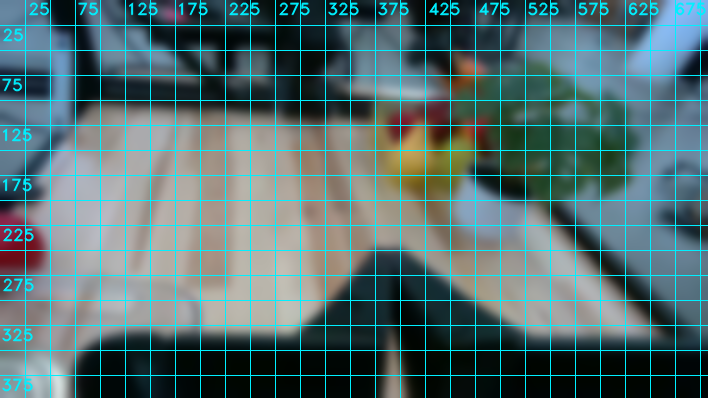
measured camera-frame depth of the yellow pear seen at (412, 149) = 54 cm.
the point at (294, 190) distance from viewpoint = 51 cm.
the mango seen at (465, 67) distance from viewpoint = 49 cm.
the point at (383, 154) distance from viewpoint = 60 cm.
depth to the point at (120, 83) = 63 cm.
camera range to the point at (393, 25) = 511 cm.
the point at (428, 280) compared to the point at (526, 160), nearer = The point at (428, 280).
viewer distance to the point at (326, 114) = 71 cm.
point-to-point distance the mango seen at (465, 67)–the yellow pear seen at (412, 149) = 13 cm.
